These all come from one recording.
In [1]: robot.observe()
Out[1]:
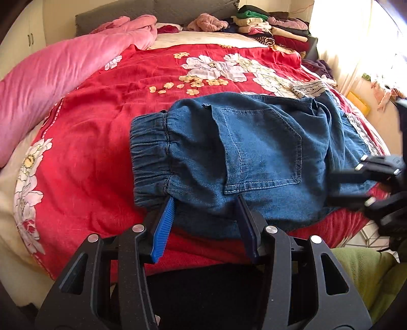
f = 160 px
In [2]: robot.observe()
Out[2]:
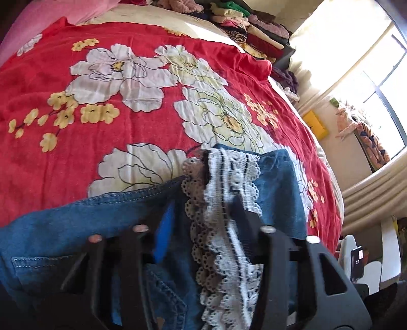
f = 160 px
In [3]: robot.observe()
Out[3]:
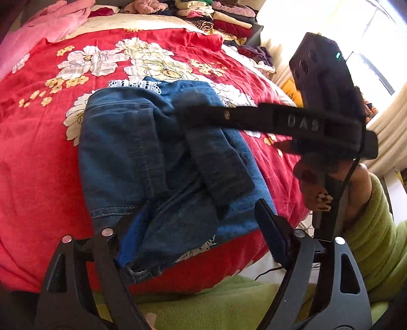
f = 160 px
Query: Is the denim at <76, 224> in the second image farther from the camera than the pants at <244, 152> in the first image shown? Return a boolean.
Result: false
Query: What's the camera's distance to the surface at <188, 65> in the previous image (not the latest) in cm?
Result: 25.8
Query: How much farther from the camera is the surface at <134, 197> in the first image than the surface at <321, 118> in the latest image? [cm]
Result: 4.9
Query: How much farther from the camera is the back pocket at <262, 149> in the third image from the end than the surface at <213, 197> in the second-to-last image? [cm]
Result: 4.5
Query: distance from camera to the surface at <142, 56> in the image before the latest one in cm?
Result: 20.6
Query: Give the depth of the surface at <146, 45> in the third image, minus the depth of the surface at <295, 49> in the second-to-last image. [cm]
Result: -92.3
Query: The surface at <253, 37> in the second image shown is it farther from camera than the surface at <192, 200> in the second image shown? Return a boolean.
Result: true
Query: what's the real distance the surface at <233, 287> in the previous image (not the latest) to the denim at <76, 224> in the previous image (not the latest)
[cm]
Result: 10.5
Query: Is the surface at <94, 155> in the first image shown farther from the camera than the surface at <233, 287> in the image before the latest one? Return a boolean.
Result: true
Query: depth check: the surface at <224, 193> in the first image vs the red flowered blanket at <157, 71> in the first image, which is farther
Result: red flowered blanket at <157, 71> in the first image
